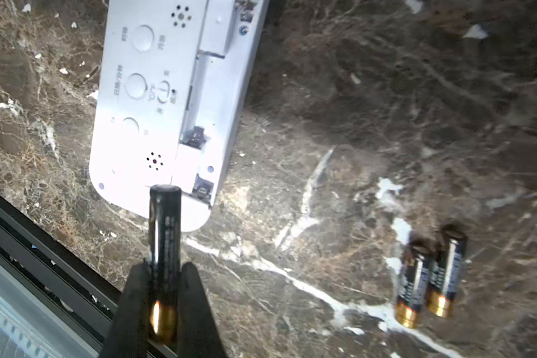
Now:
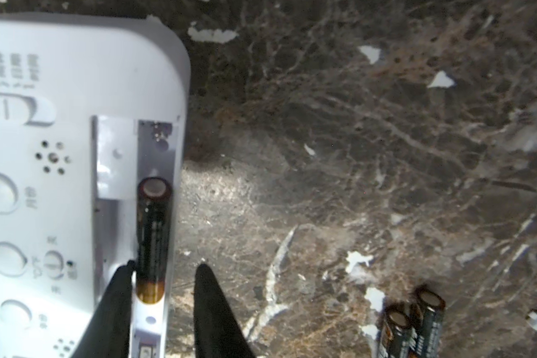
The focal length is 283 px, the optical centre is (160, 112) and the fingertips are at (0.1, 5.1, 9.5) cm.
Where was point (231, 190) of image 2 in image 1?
[286, 105]
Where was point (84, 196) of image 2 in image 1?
[193, 43]
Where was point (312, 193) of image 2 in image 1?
[353, 117]
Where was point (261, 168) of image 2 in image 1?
[313, 89]
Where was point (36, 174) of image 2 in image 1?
[168, 26]
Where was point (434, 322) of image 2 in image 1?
[455, 253]
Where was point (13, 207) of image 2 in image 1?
[149, 48]
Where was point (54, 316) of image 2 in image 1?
[153, 131]
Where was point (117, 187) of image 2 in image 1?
[212, 44]
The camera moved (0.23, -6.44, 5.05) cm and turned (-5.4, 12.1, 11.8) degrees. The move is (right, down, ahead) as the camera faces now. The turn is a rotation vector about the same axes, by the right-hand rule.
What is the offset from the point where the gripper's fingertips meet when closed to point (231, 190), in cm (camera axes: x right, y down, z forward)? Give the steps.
In image 1: (286, 105)
Lens distortion: small
Corrected for the turn = (286, 105) rotated by (5.4, -12.1, -11.8) degrees = (214, 61)
Shift in y = 61 - 190 = -129 px
Pixels from centre = 61 - 112 = -51 px
Depth = (focal length * move down - pixels from centre * move ahead) / shift = (283 * (-6.44) - (-51) * 5.05) / (-129) = (-1822.52 - (-257.55)) / (-129) = -1564.97 / (-129) = 12.1 cm
Right of the camera ~ 3.0 cm
Down from the camera ~ 3.1 cm
From the fingertips = (right, down, depth) - fingertips = (3.0, 3.1, 12.1) - (0.1, 5.1, 9.5) = (2.9, -2.0, 2.6) cm
Between the fingers? no
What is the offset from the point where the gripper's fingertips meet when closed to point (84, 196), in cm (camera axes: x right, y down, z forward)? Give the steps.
In image 1: (193, 43)
Lens distortion: small, but non-square pixels can throw off triangulation
Depth by eye ~ 7.9 cm
Right of the camera = (x - centre x) * depth / focal length = (84 - 160) * 7.9 / 283 = -2.1 cm
Down from the camera = (y - centre y) * depth / focal length = (196 - 112) * 7.9 / 283 = 2.3 cm
From the fingertips = (right, down, depth) - fingertips = (-2.1, 2.3, 7.9) - (0.1, 5.1, 9.5) = (-2.2, -2.8, -1.6) cm
Between the fingers? no
